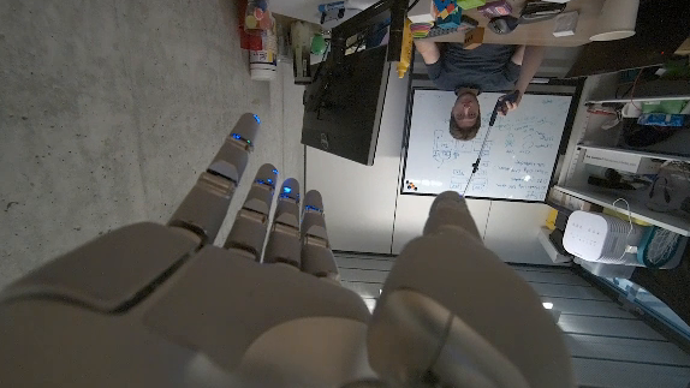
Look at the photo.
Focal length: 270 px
<question>Assess if the point at (429, 191) is at a larger distance from the camera than the point at (327, 150). (Y/N)</question>
<answer>Y.</answer>
<question>Depth reading at the point at (188, 185)? Answer in metres.</question>
<answer>0.71</answer>
<question>Which is further into the scene, the point at (624, 101) or the point at (569, 203)?</question>
<answer>point at (569, 203)</answer>
<question>What distance separates the point at (495, 204) from the camera? Answer in metres.</question>
<answer>2.34</answer>
<question>How far off is the point at (495, 204) from the point at (569, 203)? Answer in metres.</question>
<answer>0.48</answer>
